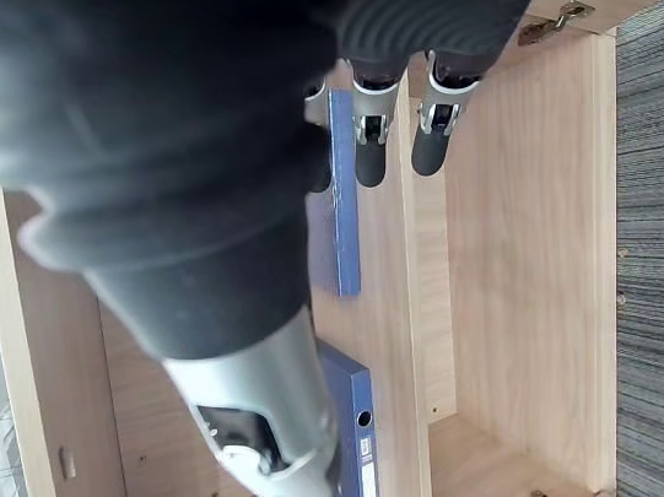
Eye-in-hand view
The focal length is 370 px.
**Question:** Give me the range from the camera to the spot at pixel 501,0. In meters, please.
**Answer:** 0.074

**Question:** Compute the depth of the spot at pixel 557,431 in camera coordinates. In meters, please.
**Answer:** 0.716

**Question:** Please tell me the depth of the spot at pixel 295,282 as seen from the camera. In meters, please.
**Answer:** 0.060

